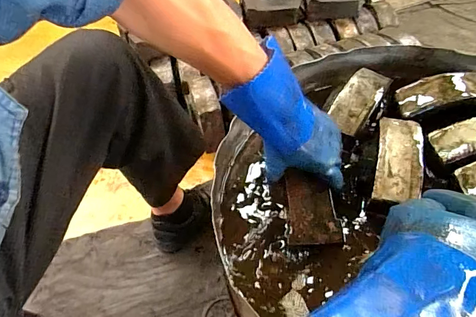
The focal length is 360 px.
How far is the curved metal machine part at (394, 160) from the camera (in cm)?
51.4
